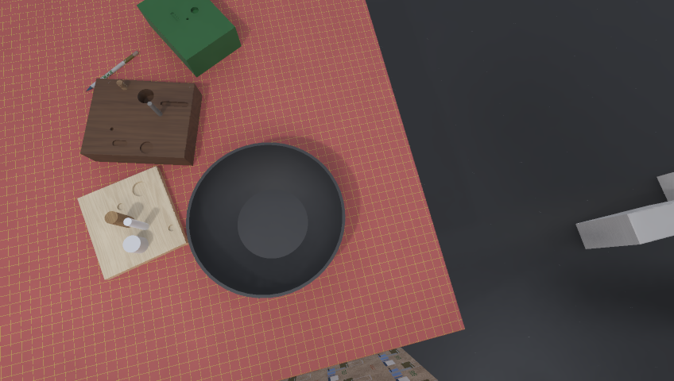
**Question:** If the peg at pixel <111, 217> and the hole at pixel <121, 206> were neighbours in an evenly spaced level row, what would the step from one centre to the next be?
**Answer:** 3.3 cm

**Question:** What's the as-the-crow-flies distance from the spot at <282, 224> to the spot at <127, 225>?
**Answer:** 25.3 cm

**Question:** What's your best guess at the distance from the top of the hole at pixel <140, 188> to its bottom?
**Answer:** 0.5 cm

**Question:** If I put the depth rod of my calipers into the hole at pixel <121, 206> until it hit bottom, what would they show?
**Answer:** 0.4 cm

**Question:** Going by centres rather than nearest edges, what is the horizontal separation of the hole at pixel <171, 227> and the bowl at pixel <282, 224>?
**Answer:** 17.9 cm

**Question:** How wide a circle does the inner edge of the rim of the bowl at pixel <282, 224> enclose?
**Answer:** 24.8 cm

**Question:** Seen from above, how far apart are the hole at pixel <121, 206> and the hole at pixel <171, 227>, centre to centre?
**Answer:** 10.1 cm

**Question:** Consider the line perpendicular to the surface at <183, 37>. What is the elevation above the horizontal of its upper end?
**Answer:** 90°

